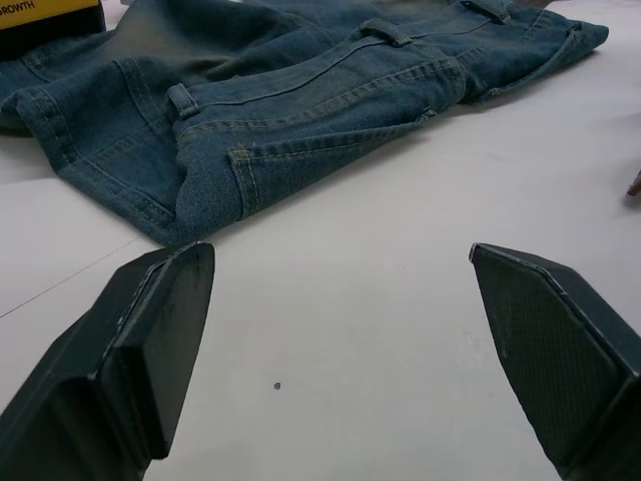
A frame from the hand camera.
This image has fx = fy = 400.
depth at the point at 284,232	8.4 inches
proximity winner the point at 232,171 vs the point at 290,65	the point at 232,171
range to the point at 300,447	5.3 inches
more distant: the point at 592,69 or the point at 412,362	the point at 592,69
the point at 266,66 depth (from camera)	12.4 inches
